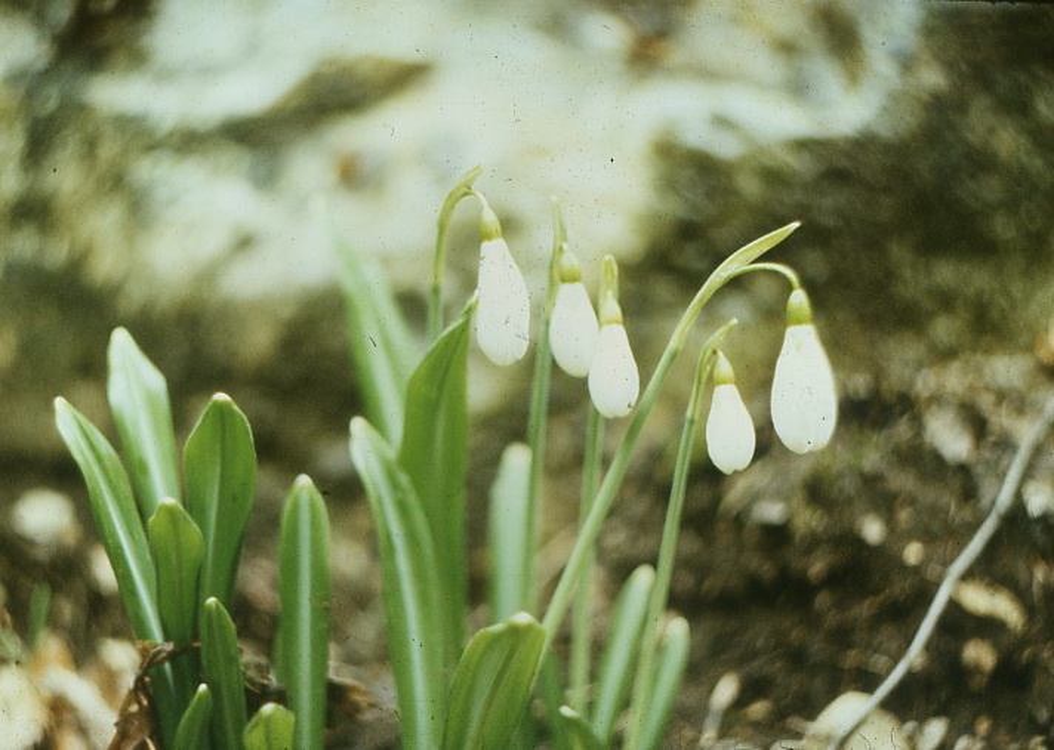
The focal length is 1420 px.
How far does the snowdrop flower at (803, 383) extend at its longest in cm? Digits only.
2.5
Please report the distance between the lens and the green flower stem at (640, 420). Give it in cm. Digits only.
22.8
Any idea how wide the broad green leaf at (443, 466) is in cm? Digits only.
1.0
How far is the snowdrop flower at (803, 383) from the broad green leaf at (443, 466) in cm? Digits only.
6.2
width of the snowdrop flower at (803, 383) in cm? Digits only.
0.9
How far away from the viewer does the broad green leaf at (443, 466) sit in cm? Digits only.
24.0
